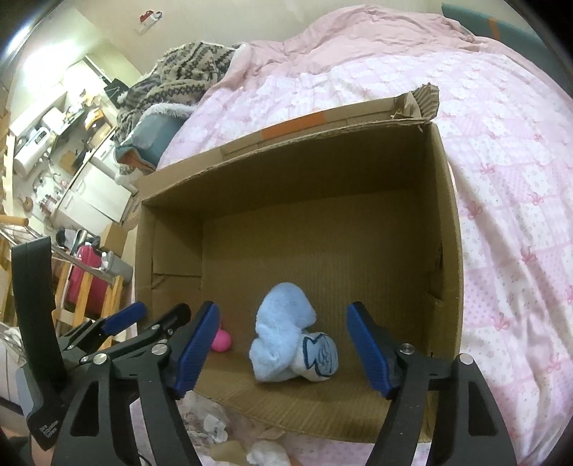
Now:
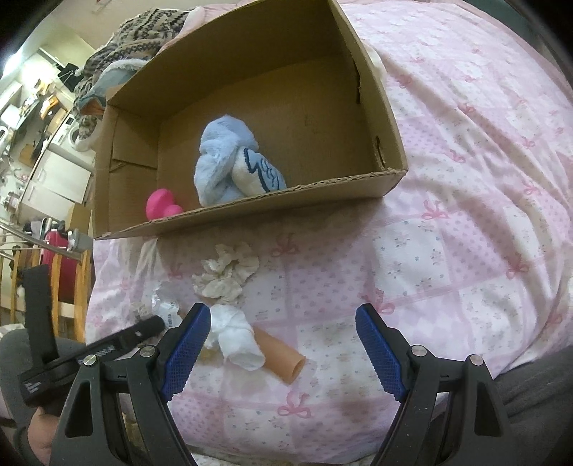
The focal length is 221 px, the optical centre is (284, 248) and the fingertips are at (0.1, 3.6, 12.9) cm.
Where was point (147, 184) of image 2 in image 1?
[191, 295]
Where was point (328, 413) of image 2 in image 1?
out of view
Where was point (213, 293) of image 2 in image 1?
[260, 435]
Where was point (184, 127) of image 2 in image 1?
[231, 243]
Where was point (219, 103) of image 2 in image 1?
[271, 228]
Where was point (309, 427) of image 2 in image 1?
out of view
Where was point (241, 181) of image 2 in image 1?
[298, 372]
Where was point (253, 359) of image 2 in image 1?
out of view
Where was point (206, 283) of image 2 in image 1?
[254, 428]
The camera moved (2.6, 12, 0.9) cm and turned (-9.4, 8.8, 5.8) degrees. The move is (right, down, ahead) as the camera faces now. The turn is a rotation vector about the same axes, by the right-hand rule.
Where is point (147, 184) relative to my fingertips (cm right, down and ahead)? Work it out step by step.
In image 1: (191, 295)
Lens distortion: too large to triangulate
Estimated depth ≈ 25.0 cm
Right of the camera ≈ -18.7 cm
Down from the camera ≈ -8.8 cm
Offset = (right, down, depth) - fingertips = (-18.7, -8.8, 25.0) - (0.1, 3.6, 12.9) = (-18.8, -12.4, 12.1) cm
Between the fingers? no
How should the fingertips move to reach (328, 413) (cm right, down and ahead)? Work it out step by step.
In image 1: out of view, so can't triangulate
Estimated depth ≈ 11.6 cm
Right of the camera ≈ 2.9 cm
Down from the camera ≈ 11.1 cm
Offset = (right, down, depth) - fingertips = (2.9, 11.1, 11.6) - (0.1, 3.6, 12.9) = (2.8, 7.5, -1.3) cm
Between the fingers? no
